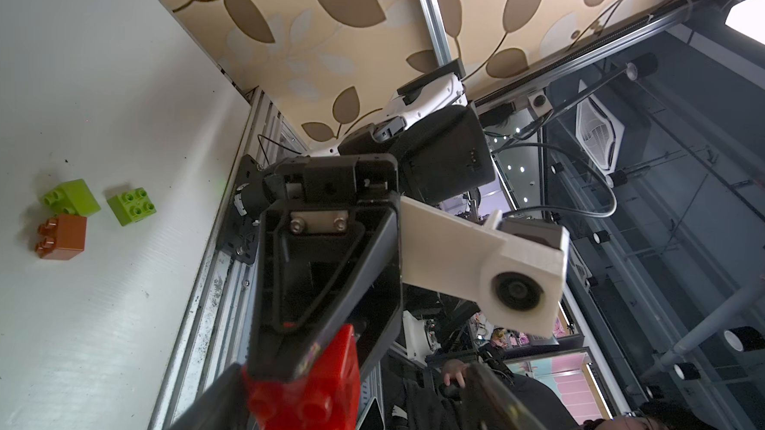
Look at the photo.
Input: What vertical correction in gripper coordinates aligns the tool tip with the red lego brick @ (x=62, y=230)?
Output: 38 millimetres down.
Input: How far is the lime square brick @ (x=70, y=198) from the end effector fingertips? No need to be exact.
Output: 320 millimetres.
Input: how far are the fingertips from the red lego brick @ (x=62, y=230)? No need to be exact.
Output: 306 millimetres.
